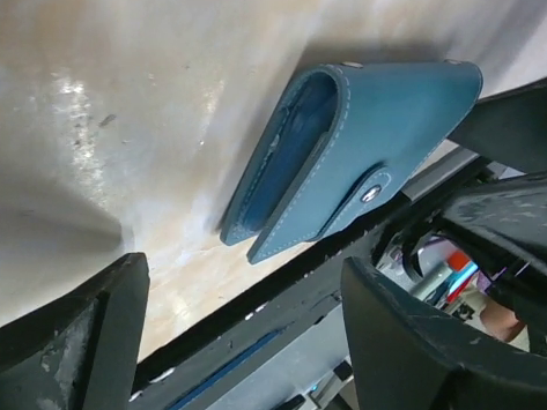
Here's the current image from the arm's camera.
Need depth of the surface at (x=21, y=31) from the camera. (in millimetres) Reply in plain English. From the lens, the surface at (x=21, y=31) is about 80 mm away.
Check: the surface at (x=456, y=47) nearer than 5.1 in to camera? no
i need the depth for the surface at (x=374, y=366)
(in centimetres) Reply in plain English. Relative to the camera, the surface at (x=374, y=366) sits at a depth of 11.5 cm.
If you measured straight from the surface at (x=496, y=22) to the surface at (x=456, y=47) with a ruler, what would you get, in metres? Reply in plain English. The actual distance between the surface at (x=496, y=22) and the surface at (x=456, y=47) is close to 0.029 m.
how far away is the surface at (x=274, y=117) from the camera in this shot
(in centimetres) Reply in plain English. From the viewpoint of this photo, the surface at (x=274, y=117) is 15.4 cm away.
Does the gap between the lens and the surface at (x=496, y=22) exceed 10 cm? yes
